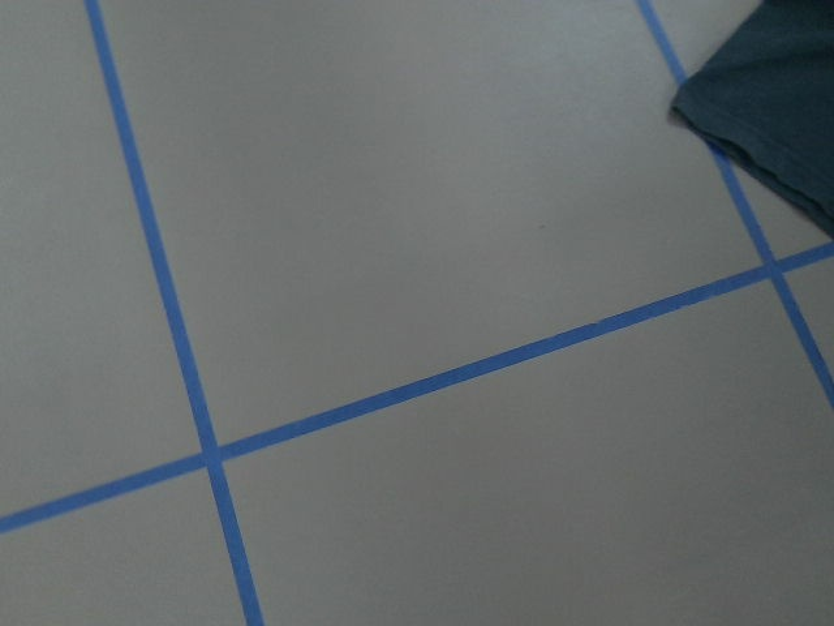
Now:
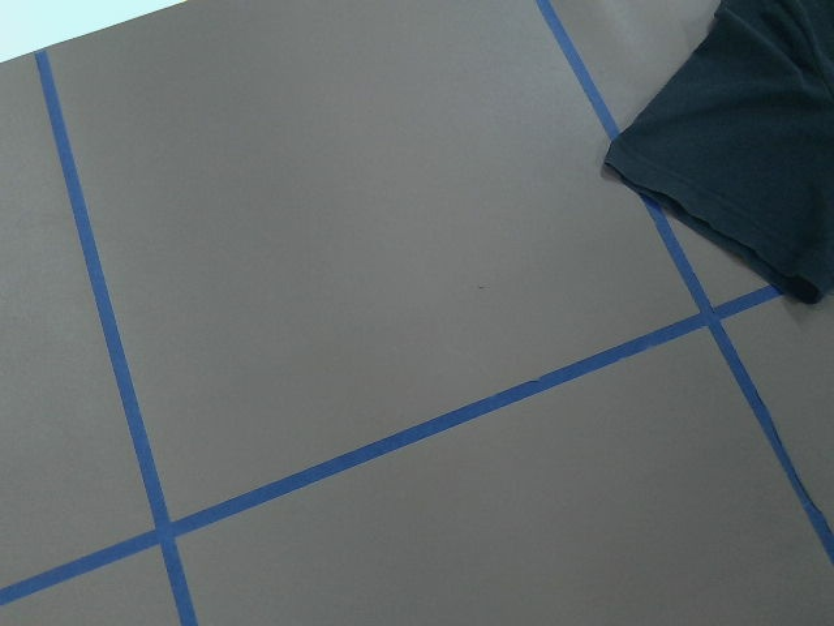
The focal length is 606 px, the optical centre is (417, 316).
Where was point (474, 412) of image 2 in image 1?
[530, 354]
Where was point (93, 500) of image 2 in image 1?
[137, 419]
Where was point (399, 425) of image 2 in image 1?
[454, 363]
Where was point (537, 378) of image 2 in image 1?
[594, 324]
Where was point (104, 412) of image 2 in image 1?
[150, 331]
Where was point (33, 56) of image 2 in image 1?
out of view
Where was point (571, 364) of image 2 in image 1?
[629, 312]
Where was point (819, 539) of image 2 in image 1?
out of view
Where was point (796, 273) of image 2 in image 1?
out of view
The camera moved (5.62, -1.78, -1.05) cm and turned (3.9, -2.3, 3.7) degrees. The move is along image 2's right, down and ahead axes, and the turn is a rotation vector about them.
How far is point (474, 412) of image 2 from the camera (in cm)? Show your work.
Match in image 1: (530, 354)
Lens distortion: small
Corrected for the turn = (530, 354) rotated by (-3.9, 2.3, -3.7) degrees = (560, 388)
Parallax in x = 560 - 474 = 86 px
Pixels from centre = 560 - 417 = 143 px
Depth = (focal length · move right - pixels from centre · move ahead) / parallax = (606 · 5.62 - 143 · (-1.05)) / 86 = (3405.72 - (-150.15)) / 86 = 3555.87 / 86 = 41.3 cm
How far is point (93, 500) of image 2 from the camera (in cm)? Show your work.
Match in image 1: (137, 419)
Lens distortion: small
Corrected for the turn = (137, 419) rotated by (-3.9, 2.3, -3.7) degrees = (171, 477)
Parallax in x = 171 - 93 = 78 px
Pixels from centre = 171 - 417 = -246 px
Depth = (focal length · move right - pixels from centre · move ahead) / parallax = (606 · 5.62 - (-246) · (-1.05)) / 78 = (3405.72 - 258.3) / 78 = 3147.42 / 78 = 40.4 cm
